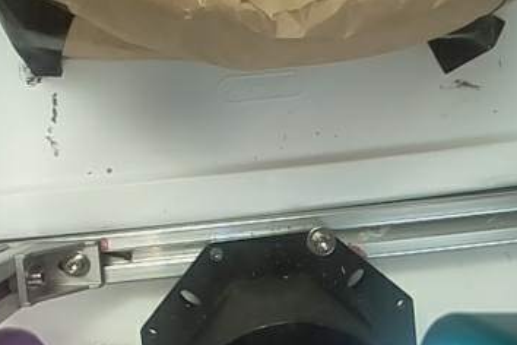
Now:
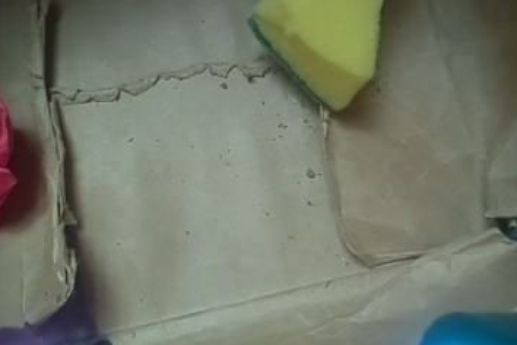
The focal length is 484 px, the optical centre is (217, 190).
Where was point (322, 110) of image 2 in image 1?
out of view
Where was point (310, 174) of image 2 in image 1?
out of view
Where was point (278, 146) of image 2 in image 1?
out of view
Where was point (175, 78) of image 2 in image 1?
out of view
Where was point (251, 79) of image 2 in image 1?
out of view
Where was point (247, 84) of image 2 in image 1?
out of view
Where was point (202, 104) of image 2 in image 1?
out of view
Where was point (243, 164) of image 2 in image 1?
out of view
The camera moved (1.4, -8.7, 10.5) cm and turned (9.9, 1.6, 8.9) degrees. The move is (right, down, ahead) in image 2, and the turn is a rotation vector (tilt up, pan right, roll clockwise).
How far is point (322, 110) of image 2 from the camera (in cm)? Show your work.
Same point in image 1: out of view, so can't triangulate
Depth by eye ≈ 18.8 cm
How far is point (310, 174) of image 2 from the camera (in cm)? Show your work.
Same point in image 1: out of view, so can't triangulate
Depth by eye ≈ 18.9 cm
